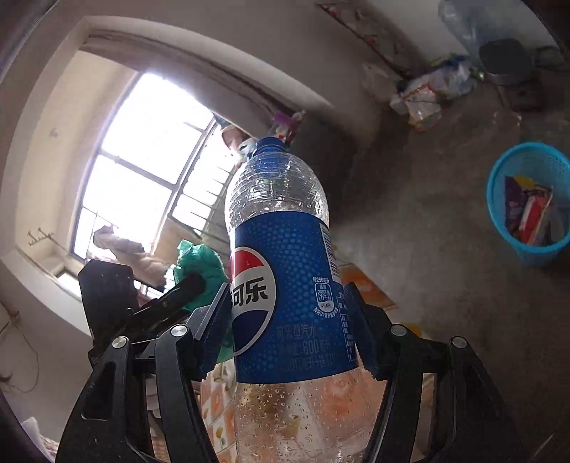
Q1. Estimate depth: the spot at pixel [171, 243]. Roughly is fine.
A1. Approximately 2.2 meters.

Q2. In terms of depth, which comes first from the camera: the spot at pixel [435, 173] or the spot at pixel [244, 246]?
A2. The spot at pixel [244, 246].

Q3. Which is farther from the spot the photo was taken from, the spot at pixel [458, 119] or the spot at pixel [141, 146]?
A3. The spot at pixel [141, 146].

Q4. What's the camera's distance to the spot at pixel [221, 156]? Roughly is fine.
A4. Approximately 2.3 meters.

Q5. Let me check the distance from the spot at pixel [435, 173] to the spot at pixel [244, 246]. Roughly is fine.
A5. Approximately 0.9 meters.

